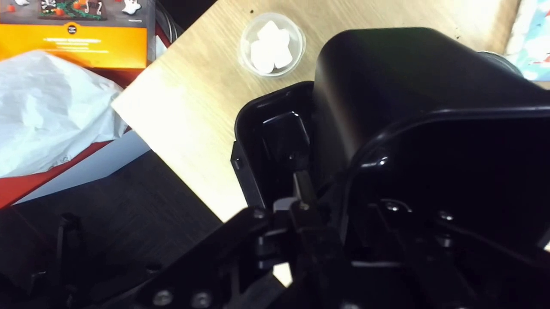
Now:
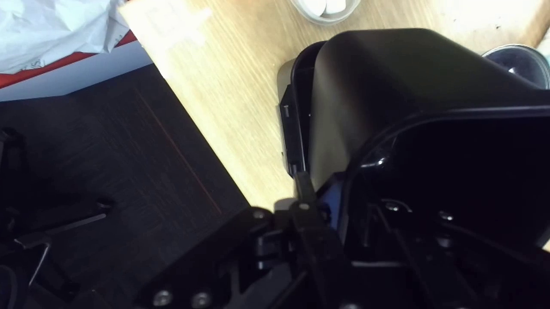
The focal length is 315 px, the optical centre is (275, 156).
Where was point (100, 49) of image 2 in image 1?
[112, 137]
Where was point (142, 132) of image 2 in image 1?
[176, 196]
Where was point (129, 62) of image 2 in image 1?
hidden
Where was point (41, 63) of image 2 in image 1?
[68, 158]
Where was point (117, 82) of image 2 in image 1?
[149, 156]
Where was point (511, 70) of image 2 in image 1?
hidden
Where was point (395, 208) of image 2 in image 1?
on the gripper
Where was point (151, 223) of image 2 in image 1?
hidden
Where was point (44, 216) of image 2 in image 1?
[102, 288]
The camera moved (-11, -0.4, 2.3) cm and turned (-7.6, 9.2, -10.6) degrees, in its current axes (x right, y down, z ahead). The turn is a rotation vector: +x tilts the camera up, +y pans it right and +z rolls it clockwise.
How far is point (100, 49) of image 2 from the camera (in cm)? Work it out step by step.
Same point in image 1: (112, 137)
Lens distortion: small
Corrected for the turn = (112, 137) rotated by (7.6, -9.2, 10.6) degrees = (48, 51)
Shift in x = 48 − 100 = -52 px
Pixels from centre = 48 − 275 = -227 px
Depth = (focal length × move right − pixels from centre × move ahead) / shift = (315 × (-11) − (-227) × 2.3) / (-52) = (-3465 − (-522.1)) / (-52) = -2942.9 / (-52) = 56.6 cm
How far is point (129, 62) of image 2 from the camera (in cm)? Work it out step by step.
Same point in image 1: hidden, so can't triangulate
Estimated depth ≈ 90.9 cm
